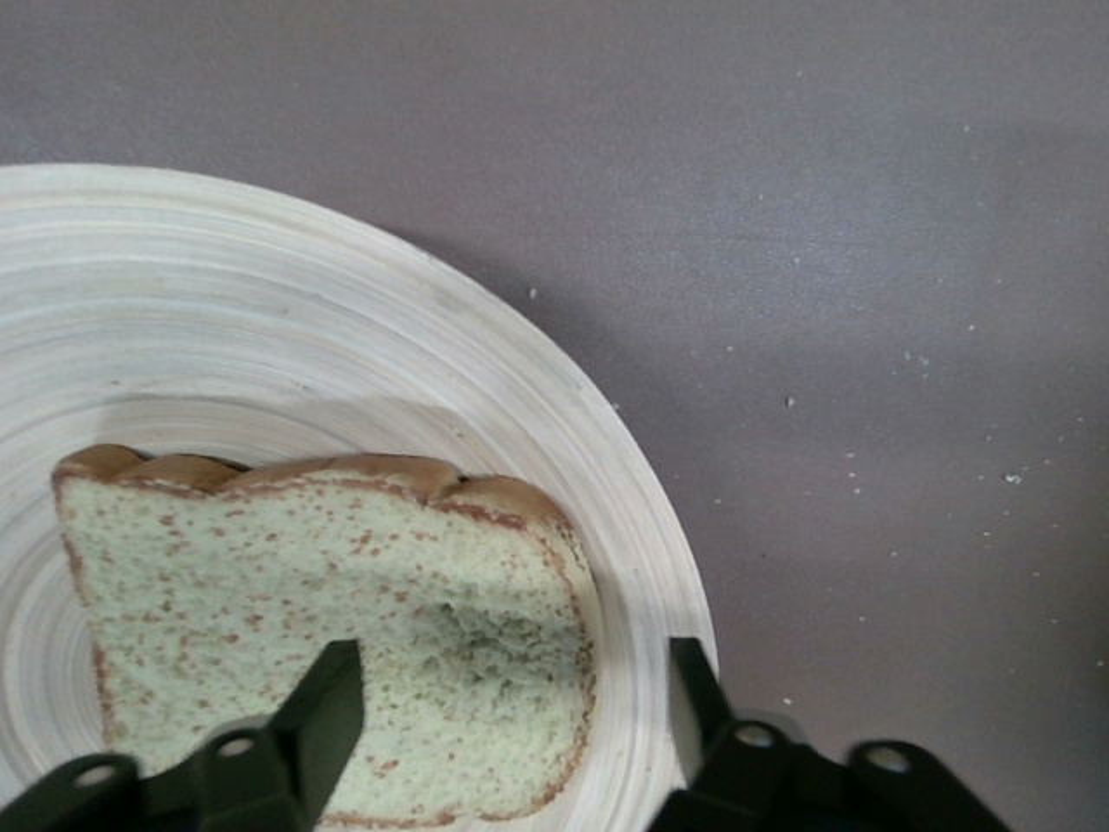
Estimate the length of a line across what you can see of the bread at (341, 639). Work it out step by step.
True span ≈ 13.4 cm
Edge pixels: (92, 630), (595, 649)
Apparent span = √((595 - 92)² + (649 - 630)²) = 503 px
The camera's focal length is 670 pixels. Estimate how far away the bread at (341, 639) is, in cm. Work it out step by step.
Distance = focal length · true span / apparent span = 670 · 13.4 / 503 = 17.8 cm
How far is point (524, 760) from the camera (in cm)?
19.0
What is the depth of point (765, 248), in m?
0.20
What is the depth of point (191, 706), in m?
0.18
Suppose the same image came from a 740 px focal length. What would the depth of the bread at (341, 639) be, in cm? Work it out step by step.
Distance = focal length · true span / apparent span = 740 · 13.4 / 503 = 19.7 cm
